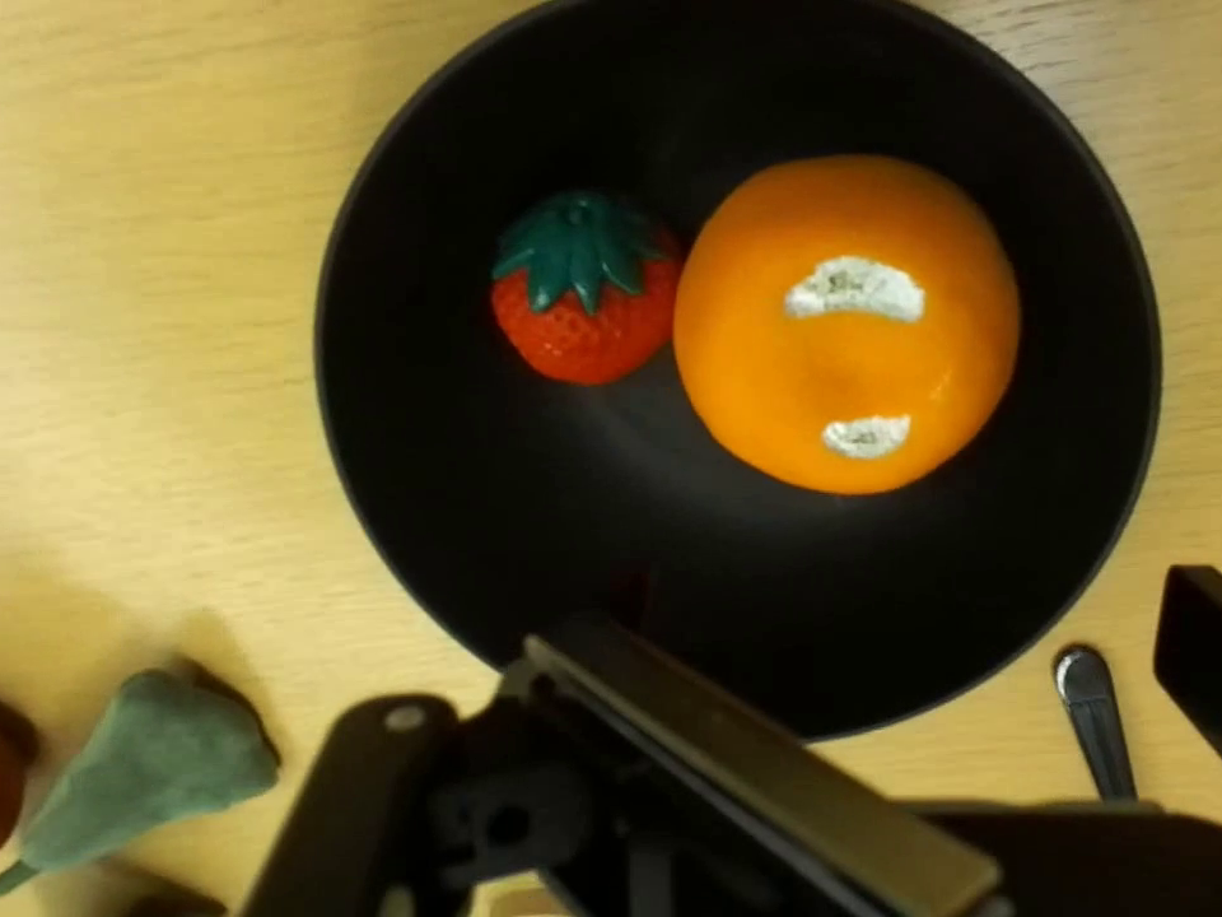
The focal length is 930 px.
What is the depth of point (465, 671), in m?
0.33
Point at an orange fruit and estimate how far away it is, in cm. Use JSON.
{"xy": [848, 301], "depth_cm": 18.0}
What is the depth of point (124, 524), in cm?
30.5
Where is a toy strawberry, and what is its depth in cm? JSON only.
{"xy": [587, 269], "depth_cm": 20.8}
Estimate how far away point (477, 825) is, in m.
0.11
